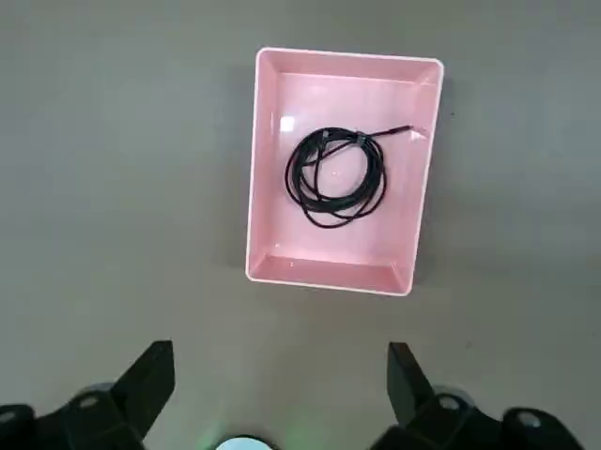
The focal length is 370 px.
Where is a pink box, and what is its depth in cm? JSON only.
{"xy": [307, 89], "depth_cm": 57.1}
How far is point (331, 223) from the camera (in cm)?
61.3
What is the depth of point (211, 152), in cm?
60.2
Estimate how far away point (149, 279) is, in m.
0.659
